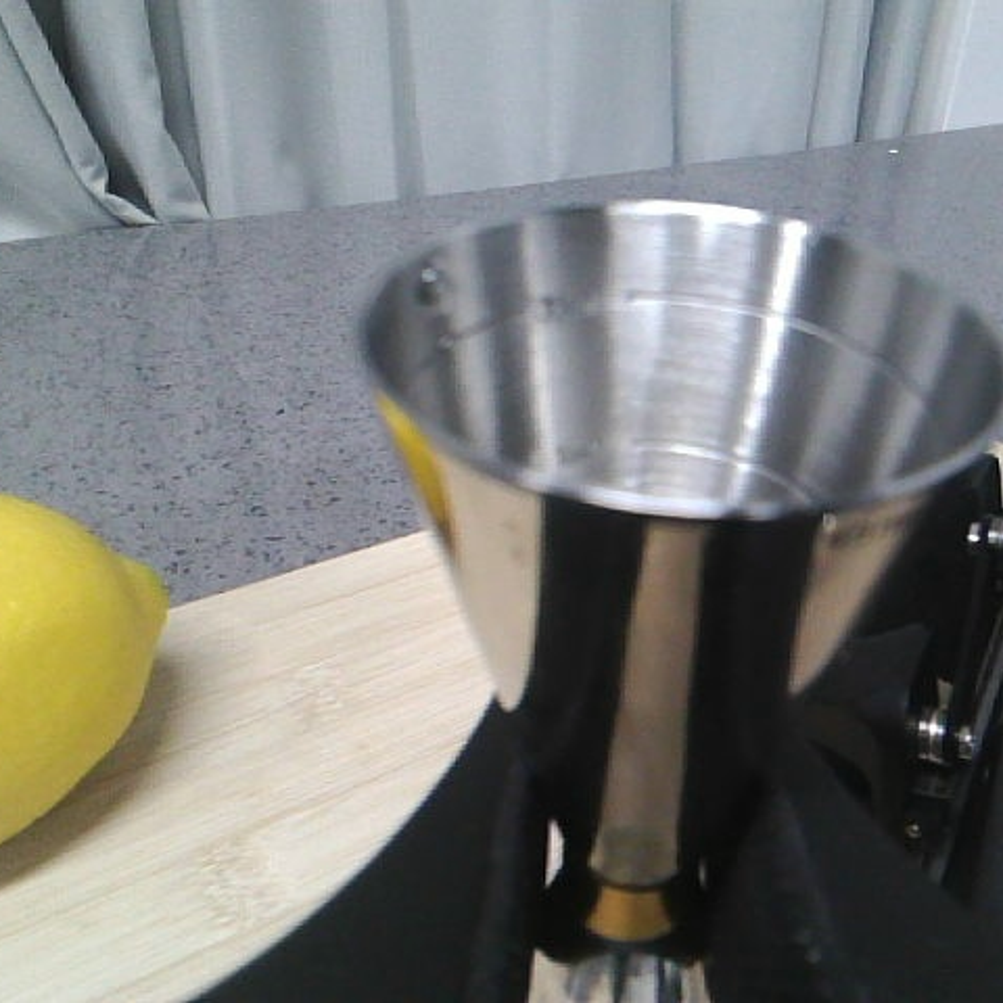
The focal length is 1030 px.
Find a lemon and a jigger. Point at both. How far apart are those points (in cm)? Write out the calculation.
Lemon: at (67, 615), depth ~ 19.0 cm
Jigger: at (675, 418), depth ~ 10.1 cm
Offset across the image ~ 11.3 cm
Depth offset = 19.0 - 10.1 = 8.9 cm
Straight-line distance = sqrt(offset across the image**2 + depth offset**2) = sqrt(11.3**2 + 8.9**2) = 14.4 cm
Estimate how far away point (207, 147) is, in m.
0.527
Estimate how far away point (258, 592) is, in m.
0.274
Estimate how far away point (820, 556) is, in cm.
6.1
